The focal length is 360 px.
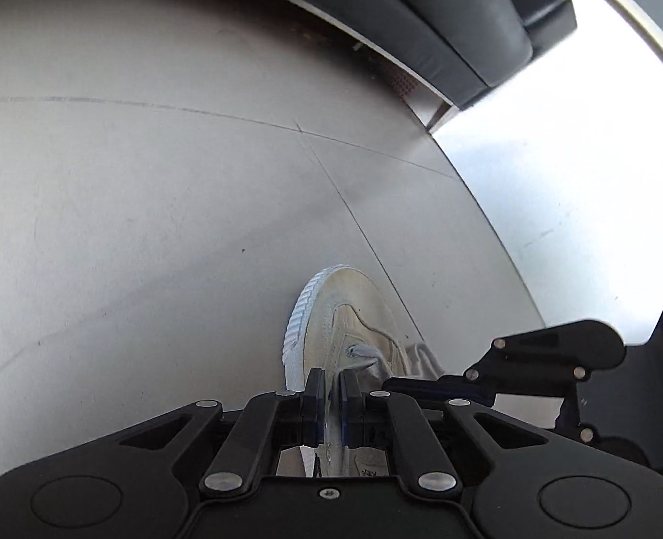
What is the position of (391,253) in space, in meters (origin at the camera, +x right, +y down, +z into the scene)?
(0.076, -0.020, 0.461)

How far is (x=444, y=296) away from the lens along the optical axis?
0.51 metres

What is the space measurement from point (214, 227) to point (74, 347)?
5.99 inches

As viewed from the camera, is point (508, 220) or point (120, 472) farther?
point (508, 220)

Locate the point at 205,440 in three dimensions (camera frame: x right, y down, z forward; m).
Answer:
(-0.030, 0.040, 0.076)

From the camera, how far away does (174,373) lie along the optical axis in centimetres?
20.4

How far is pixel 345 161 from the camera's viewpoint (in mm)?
511

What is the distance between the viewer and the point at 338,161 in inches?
19.55

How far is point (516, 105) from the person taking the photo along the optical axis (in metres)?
0.88

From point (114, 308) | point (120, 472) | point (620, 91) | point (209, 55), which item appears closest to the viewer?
point (120, 472)

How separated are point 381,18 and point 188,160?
48.3cm

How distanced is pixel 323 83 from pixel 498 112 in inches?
22.75

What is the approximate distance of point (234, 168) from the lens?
340mm

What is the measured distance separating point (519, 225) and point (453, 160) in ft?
0.91

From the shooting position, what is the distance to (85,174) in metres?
0.22

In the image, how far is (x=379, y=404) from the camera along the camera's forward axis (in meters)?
0.10

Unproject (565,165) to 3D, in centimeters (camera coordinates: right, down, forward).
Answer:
(63.2, -29.2, 81.9)

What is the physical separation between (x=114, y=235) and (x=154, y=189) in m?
0.06

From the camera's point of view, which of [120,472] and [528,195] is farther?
[528,195]

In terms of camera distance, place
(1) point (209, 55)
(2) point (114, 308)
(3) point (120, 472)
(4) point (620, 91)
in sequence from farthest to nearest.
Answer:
(4) point (620, 91) > (1) point (209, 55) > (2) point (114, 308) > (3) point (120, 472)

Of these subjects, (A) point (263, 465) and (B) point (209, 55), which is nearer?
(A) point (263, 465)

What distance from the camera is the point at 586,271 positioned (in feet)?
2.68

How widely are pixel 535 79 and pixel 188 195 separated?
3.296 feet
